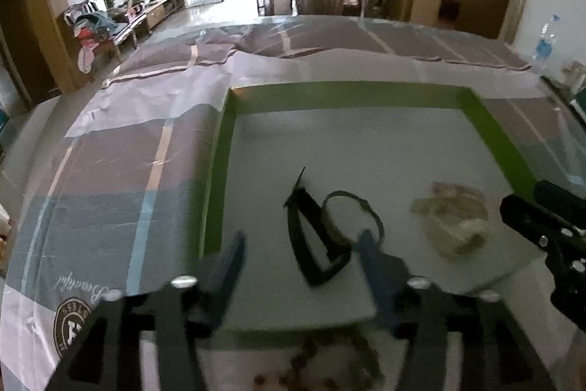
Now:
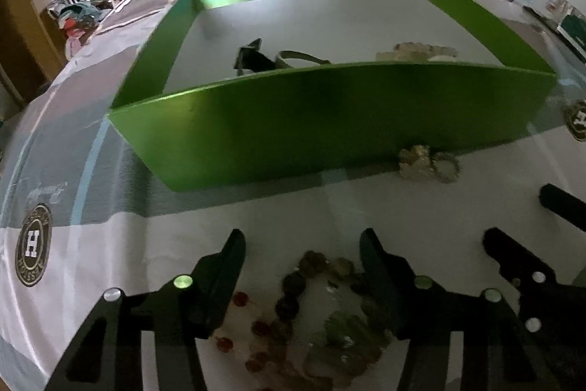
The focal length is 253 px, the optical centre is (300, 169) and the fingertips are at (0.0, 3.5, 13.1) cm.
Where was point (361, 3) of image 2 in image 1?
[398, 118]
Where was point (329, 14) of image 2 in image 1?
[368, 130]
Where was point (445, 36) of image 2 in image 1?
[473, 169]
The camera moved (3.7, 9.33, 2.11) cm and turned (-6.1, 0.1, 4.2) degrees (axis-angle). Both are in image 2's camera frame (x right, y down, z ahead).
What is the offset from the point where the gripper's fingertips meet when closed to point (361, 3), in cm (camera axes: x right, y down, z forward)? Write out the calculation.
Same point in image 1: (398, 118)
Lens distortion: too large to triangulate
Depth by eye: about 23.1 cm
Right of the camera: about 6.8 cm
Down from the camera: about -18.5 cm
From the fingertips = (right, down, depth) - fingertips = (6.8, -18.5, 23.1) - (0.0, 3.5, 13.1) = (6.8, -22.0, 10.0) cm
Would closing now pinch that exact spot? no
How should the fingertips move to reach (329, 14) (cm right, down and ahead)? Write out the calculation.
Same point in image 1: (368, 130)
Lens distortion: too large to triangulate
Depth by eye: about 23.8 cm
Right of the camera: about 3.2 cm
Down from the camera: about -17.0 cm
From the fingertips = (right, down, depth) - fingertips = (3.2, -17.0, 23.8) - (0.0, 3.5, 13.1) = (3.2, -20.5, 10.7) cm
Would closing now pinch that exact spot? no
